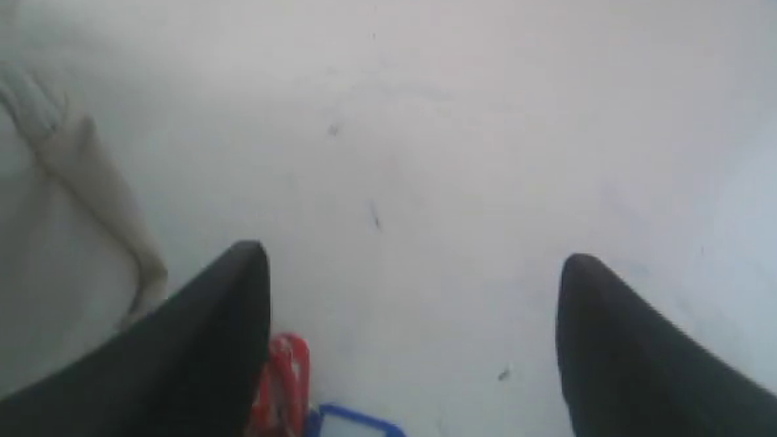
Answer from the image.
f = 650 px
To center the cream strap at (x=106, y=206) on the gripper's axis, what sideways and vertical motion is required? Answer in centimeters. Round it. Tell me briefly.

It's 13 cm to the left and 6 cm down.

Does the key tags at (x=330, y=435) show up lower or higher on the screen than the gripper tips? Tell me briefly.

The key tags at (x=330, y=435) is lower in the frame.

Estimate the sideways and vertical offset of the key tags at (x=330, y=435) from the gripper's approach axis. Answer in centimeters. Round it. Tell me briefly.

Shift 4 cm to the left and 16 cm down.

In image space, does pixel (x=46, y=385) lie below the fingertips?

Yes.

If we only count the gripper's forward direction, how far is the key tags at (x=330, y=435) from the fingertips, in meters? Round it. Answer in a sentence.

For the fingertips to be even with the key tags at (x=330, y=435), the arm must advance 0.12 m.

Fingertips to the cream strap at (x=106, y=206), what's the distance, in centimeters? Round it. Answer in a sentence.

Measured from the fingertips, the cream strap at (x=106, y=206) is 21 cm away.

